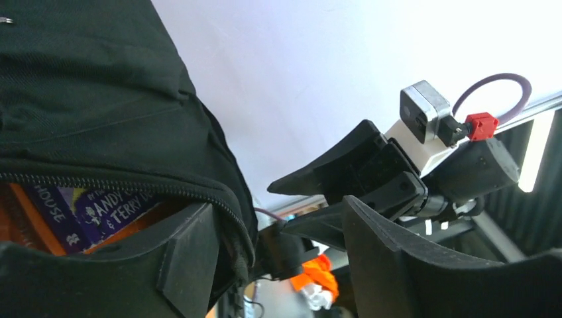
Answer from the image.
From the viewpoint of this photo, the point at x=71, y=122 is 18 cm away.
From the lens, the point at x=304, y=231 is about 26 cm away.
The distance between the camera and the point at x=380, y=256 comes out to 9 cm.
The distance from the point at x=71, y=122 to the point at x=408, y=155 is 27 cm.
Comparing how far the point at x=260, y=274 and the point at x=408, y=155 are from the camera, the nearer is the point at x=408, y=155.
